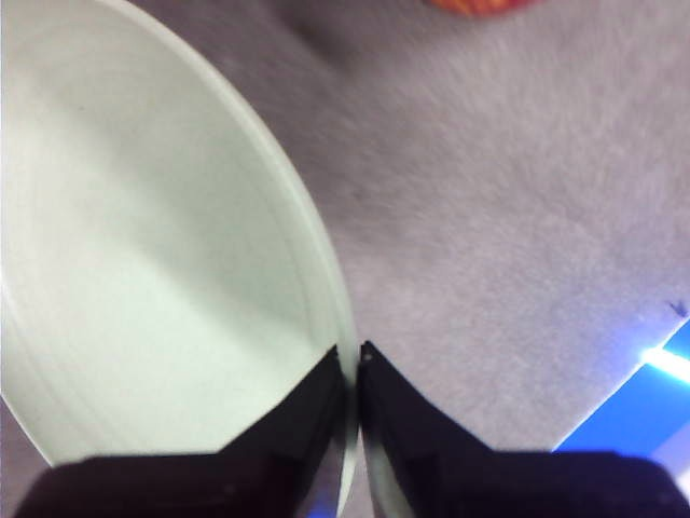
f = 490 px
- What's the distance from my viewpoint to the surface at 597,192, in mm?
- That's 209 millimeters.
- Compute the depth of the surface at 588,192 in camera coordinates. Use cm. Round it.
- The depth is 21 centimeters.
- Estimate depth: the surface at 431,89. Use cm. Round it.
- I'd say 21 centimeters.
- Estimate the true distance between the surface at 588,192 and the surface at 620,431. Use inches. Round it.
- Roughly 4 inches in a straight line.
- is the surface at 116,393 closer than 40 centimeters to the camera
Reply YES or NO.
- YES.
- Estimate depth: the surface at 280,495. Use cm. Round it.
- 6 centimeters from the camera.
